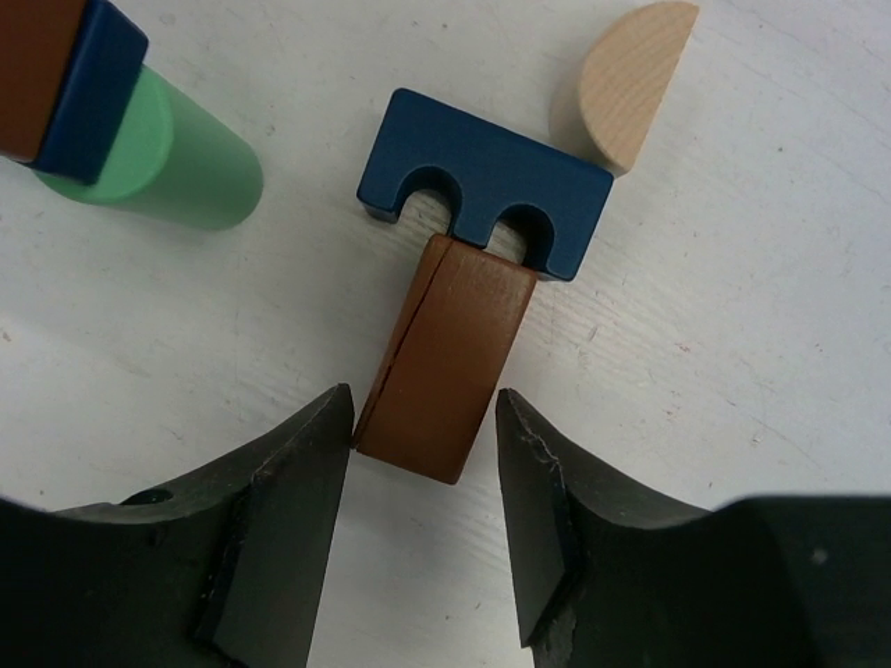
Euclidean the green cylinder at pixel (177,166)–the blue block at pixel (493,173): 7cm
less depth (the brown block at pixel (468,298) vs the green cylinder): The green cylinder
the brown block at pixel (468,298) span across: 3cm
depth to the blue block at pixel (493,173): 13cm
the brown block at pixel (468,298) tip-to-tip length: 6cm
